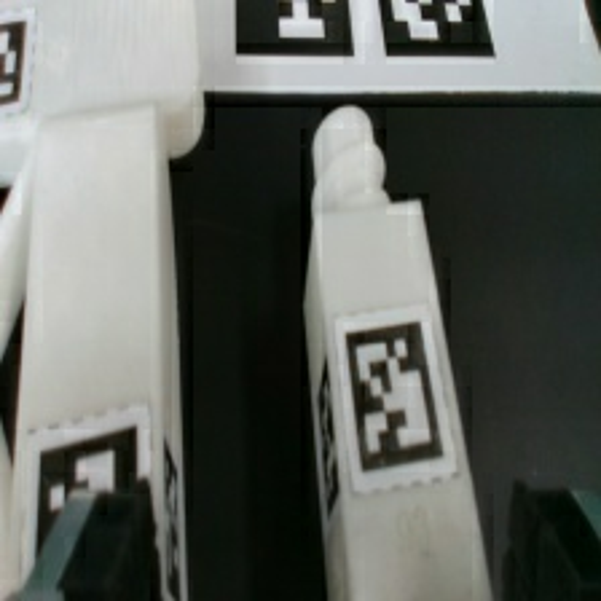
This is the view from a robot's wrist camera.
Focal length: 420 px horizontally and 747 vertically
[request] how much further is the spot at pixel (554,385) than the spot at pixel (382,403) from the cam
In centimetres, please. Format: JSON
[reply] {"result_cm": 3.9}
[request] how much further is the spot at pixel (293,261) than the spot at pixel (159,379) from the cam
In centimetres, please. Format: JSON
[reply] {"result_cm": 4.4}
[request] how much further is the spot at pixel (229,344) than the spot at pixel (366,280) from the cam
In centimetres, please. Format: JSON
[reply] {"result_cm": 2.3}
[request] Along the viewing direction, how far away is the spot at pixel (559,468) in centimetres? Format: JSON
[reply] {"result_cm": 13.2}
[request] how far away is the spot at pixel (293,261) from the spot at pixel (366,280)
In centimetres, please. Format: JSON
[reply] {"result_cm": 3.9}
